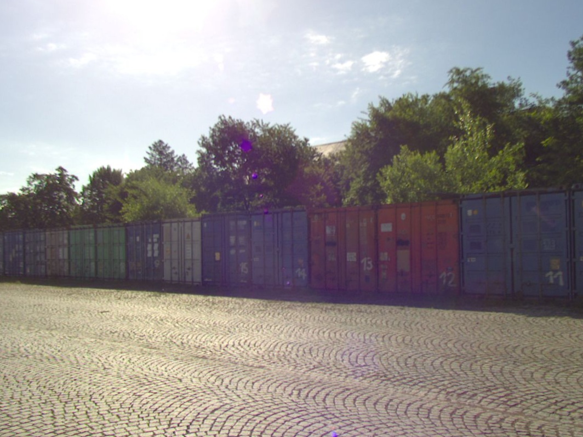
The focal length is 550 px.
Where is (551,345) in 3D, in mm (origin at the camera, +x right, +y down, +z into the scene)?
(3800, 1815, 8070)

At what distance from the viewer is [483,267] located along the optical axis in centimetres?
1377

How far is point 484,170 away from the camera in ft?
67.6

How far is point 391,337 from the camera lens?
359 inches

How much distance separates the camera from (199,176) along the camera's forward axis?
4966 centimetres

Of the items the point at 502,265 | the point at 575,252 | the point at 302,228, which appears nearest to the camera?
the point at 575,252

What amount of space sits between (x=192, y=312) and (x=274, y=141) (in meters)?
34.3

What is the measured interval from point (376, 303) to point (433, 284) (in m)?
1.59

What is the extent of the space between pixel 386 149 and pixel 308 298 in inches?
933

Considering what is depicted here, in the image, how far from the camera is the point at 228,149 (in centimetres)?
4799

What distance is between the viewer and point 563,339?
27.3ft

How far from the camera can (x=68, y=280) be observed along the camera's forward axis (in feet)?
87.0

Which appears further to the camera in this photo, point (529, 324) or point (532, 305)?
point (532, 305)

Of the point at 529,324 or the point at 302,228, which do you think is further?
the point at 302,228

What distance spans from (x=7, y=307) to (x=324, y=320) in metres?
10.8

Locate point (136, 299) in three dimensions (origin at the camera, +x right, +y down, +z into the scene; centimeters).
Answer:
(-501, 255, 1742)

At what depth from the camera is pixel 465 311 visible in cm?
1215

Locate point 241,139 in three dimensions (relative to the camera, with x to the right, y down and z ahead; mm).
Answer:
(-4359, -6617, 47479)

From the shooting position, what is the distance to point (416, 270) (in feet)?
48.7

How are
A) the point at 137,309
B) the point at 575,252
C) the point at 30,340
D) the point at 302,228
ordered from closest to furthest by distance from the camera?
the point at 30,340 < the point at 575,252 < the point at 137,309 < the point at 302,228

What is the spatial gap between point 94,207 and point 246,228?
2191 inches

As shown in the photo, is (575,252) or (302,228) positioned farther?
(302,228)

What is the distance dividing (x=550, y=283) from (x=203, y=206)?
42.6 m
